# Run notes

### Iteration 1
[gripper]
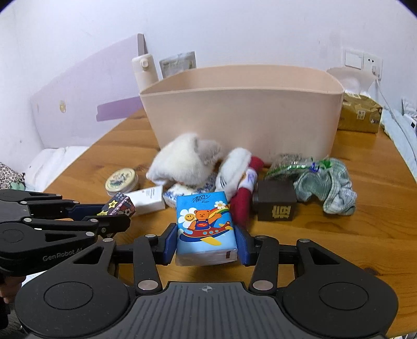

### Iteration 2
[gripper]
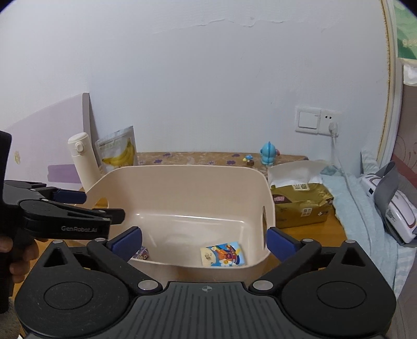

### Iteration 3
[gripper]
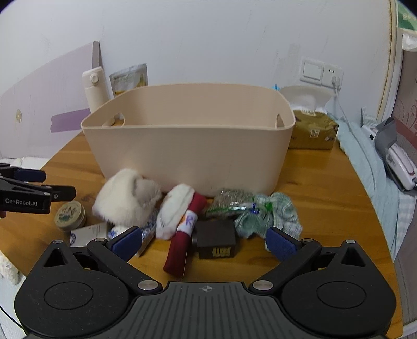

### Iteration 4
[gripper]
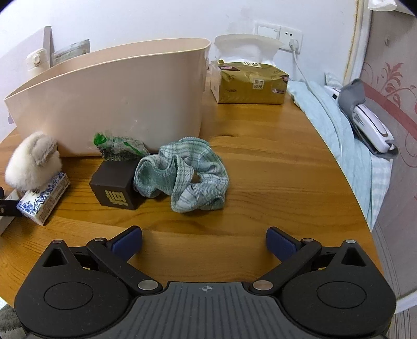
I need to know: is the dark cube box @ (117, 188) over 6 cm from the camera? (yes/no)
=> Yes
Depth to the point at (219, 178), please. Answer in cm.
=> 17.5 cm
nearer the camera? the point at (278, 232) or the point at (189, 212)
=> The point at (278, 232)
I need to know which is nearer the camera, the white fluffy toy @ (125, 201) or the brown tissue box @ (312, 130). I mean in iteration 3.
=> The white fluffy toy
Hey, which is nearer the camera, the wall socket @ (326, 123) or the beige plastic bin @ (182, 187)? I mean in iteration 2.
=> The beige plastic bin
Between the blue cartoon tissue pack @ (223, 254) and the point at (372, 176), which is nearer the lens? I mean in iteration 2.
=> The blue cartoon tissue pack @ (223, 254)
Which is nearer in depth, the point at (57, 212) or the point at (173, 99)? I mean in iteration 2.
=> The point at (57, 212)
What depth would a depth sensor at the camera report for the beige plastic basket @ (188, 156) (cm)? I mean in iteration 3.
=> 22.1 cm
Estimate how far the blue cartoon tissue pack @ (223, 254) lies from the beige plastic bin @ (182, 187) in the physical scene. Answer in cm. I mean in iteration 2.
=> 15.2 cm
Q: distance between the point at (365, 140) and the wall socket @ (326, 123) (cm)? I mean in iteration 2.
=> 19.8 cm
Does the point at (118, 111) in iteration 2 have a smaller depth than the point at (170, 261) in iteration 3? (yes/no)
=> No
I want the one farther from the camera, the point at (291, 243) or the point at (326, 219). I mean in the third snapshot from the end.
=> The point at (326, 219)
